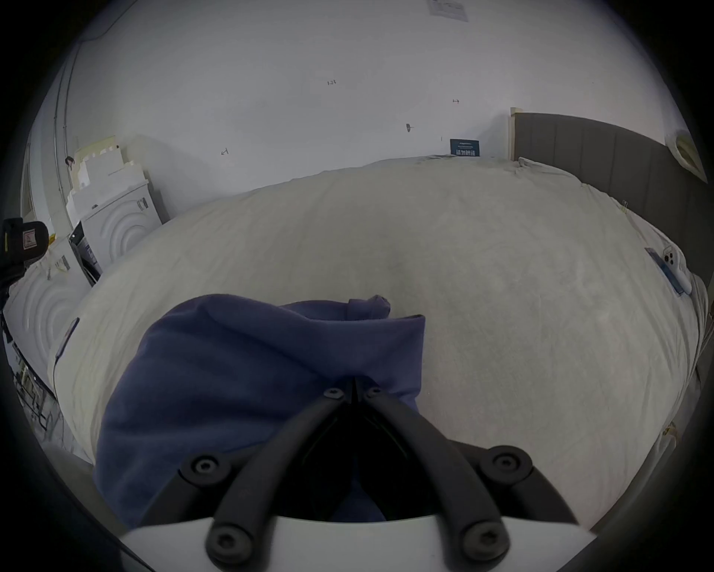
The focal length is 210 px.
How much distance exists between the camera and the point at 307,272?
9.08 inches

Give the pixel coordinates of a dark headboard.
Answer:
(618, 162)

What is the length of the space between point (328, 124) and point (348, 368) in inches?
43.90

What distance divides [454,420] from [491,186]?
518mm

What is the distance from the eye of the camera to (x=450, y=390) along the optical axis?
11.5 centimetres

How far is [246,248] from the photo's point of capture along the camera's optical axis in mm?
305

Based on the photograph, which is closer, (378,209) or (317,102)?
(378,209)

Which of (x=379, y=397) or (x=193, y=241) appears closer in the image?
(x=379, y=397)

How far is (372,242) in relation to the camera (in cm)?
26.2

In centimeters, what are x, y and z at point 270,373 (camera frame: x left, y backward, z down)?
(5.4, -11.6, 5.3)

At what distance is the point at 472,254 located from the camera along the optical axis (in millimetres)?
218

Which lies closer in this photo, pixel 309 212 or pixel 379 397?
pixel 379 397

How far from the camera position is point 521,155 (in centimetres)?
71.4

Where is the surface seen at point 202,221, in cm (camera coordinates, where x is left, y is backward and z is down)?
(51.2, -55.7, -21.5)

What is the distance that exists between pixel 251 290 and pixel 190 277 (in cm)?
15.6

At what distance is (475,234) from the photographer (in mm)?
250

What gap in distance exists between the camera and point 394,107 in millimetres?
779

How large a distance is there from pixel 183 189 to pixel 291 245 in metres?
1.347

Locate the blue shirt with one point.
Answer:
[251, 368]
